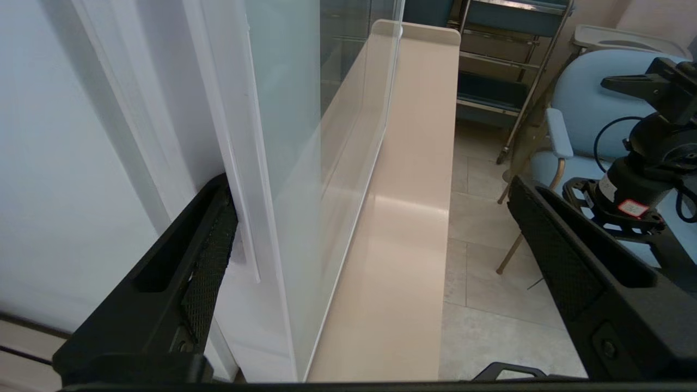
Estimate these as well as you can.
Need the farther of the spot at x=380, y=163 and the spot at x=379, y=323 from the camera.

spot at x=380, y=163

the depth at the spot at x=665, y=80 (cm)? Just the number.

46.4

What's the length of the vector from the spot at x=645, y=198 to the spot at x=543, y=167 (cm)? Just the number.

77.3

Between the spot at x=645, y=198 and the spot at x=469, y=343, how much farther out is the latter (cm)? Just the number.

68.2

